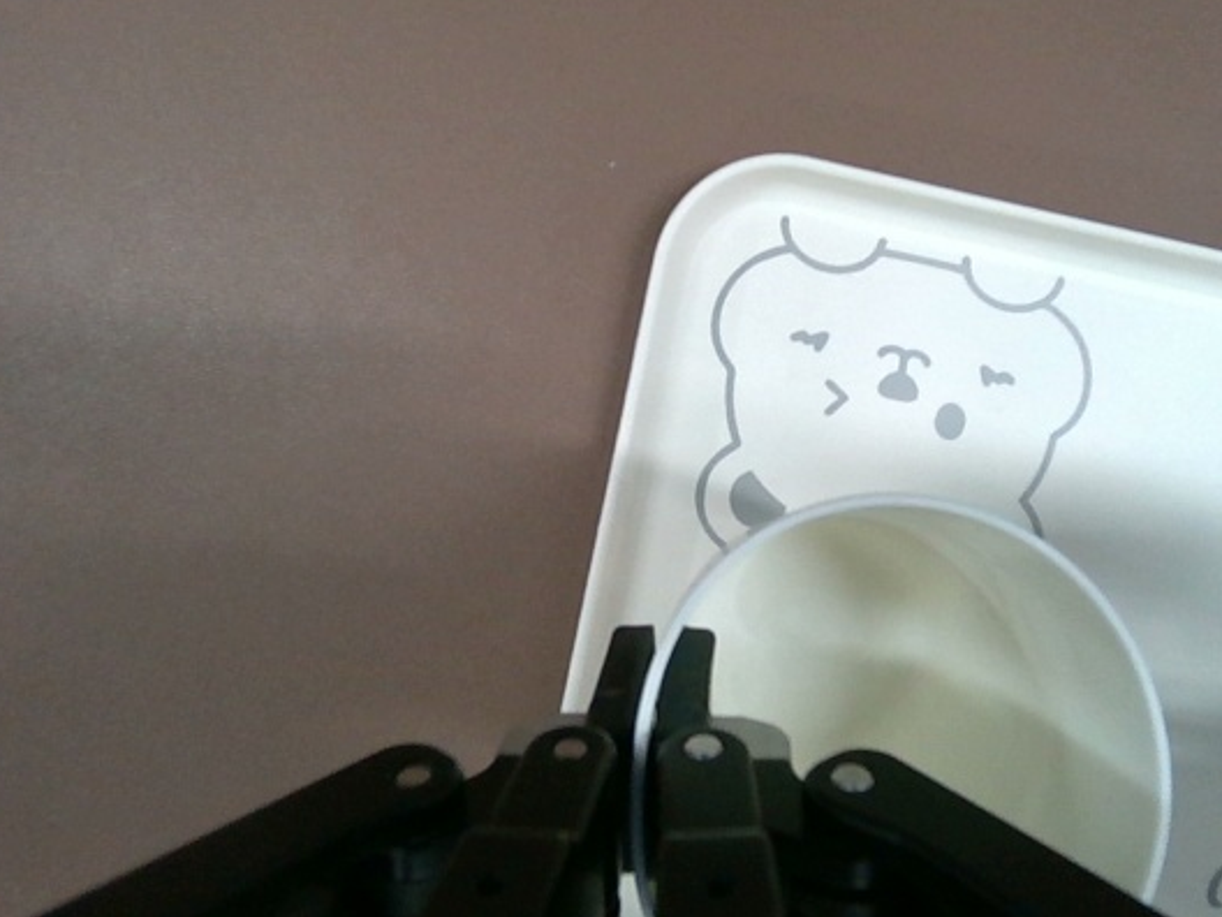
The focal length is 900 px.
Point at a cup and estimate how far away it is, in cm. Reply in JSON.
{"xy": [910, 628], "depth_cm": 19.5}
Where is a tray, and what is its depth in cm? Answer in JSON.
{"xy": [1220, 427], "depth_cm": 24.3}
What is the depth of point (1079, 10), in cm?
24.9
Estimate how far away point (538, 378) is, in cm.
23.5
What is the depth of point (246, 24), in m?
0.234
